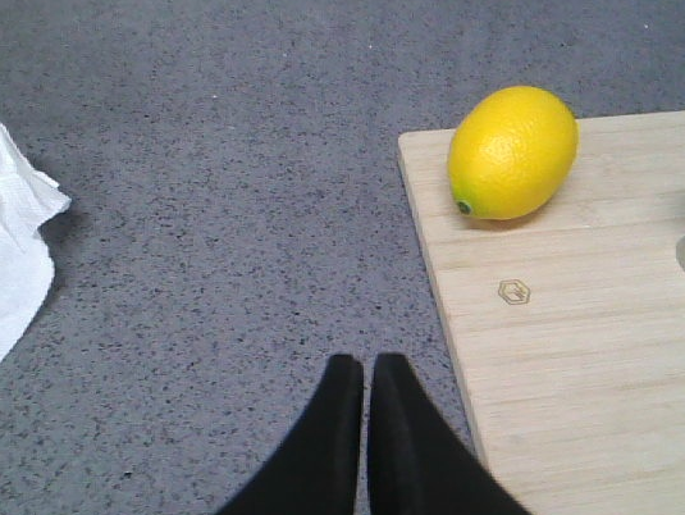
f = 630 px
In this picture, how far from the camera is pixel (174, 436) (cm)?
31.5

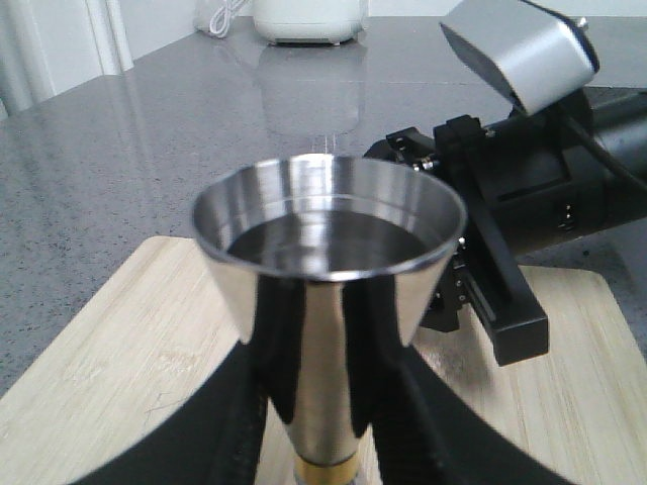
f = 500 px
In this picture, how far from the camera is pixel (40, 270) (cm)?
33.0

